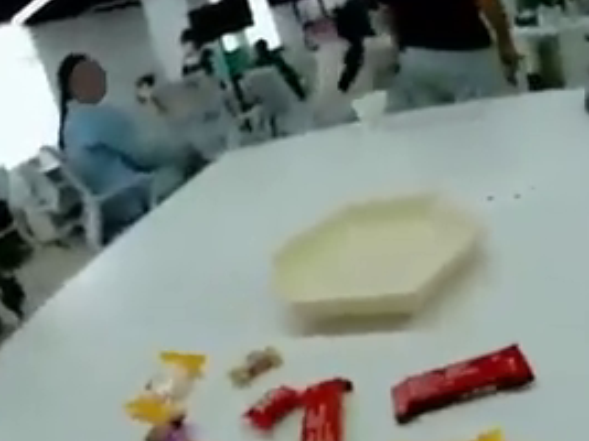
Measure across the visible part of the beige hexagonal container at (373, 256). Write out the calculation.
True size ≈ 20.6 cm
Edge pixels: (272, 274), (476, 248)
Size in the image = sqrt((476 - 272)^2 + (274 - 248)^2) = 206 px
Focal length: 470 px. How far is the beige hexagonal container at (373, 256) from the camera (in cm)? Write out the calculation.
Distance from the camera = focal length * true size / size in the image = 470 * 20.6 / 206 = 47.0 cm
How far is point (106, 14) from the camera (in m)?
5.289
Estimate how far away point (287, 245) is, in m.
0.512
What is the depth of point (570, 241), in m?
0.412
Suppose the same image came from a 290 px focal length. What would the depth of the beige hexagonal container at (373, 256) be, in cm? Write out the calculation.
Distance from the camera = focal length * true size / size in the image = 290 * 20.6 / 206 = 29.0 cm
